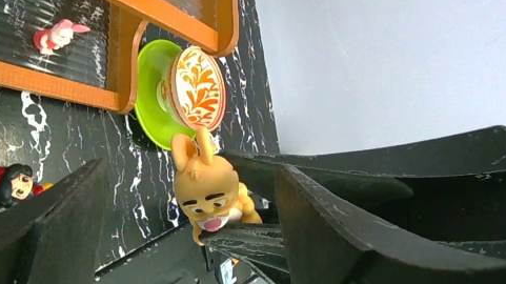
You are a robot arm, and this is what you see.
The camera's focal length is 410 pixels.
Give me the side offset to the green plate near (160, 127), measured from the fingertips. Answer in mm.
Roughly 50 mm left for the green plate.

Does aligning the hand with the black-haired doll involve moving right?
no

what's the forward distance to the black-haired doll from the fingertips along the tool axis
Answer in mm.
About 94 mm.

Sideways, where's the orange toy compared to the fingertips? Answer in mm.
Close to 7 mm right.

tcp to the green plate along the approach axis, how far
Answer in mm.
About 256 mm.

